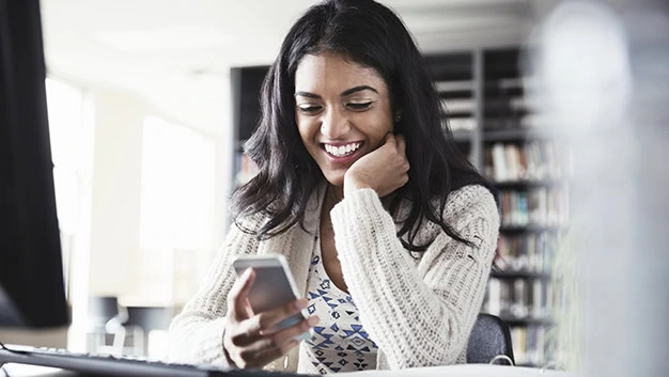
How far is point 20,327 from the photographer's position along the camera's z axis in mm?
496

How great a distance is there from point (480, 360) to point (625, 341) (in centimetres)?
86

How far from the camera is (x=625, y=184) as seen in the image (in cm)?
45

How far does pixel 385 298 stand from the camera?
1.01 meters

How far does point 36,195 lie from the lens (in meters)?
0.46

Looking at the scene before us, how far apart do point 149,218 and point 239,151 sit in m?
2.91

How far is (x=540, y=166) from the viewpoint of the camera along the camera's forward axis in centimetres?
484

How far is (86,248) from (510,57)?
4.22m

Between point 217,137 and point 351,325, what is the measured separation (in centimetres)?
840

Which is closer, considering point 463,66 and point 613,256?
point 613,256

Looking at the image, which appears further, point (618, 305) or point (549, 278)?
point (549, 278)

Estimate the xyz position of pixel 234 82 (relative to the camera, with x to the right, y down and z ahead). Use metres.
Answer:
(-0.73, -0.78, 5.57)

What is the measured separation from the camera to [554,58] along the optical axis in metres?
0.79

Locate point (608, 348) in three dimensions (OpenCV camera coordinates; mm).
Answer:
(154, 90, 427)

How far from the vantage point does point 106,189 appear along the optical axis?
728 centimetres

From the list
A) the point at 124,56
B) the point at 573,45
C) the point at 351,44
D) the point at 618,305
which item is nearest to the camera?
the point at 618,305

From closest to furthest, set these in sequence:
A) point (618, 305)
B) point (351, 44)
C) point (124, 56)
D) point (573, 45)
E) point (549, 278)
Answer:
point (618, 305), point (573, 45), point (351, 44), point (549, 278), point (124, 56)

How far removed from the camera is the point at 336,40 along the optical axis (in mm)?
1309

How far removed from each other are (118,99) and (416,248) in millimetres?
6607

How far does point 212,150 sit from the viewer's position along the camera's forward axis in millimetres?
9477

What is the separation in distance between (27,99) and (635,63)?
1.16 feet

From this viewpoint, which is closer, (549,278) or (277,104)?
(277,104)

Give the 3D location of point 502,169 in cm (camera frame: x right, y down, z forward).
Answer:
(109, -12, 491)
